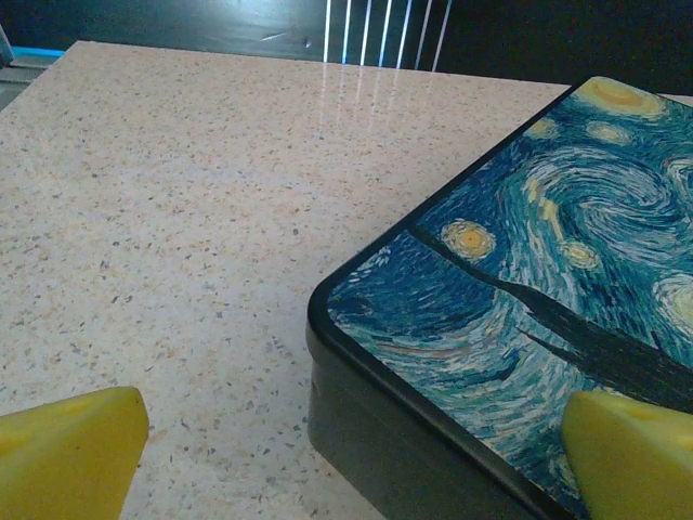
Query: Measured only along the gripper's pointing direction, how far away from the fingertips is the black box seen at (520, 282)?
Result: Still 48 millimetres.
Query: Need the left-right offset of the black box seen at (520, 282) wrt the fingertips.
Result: 52 millimetres right, roughly.
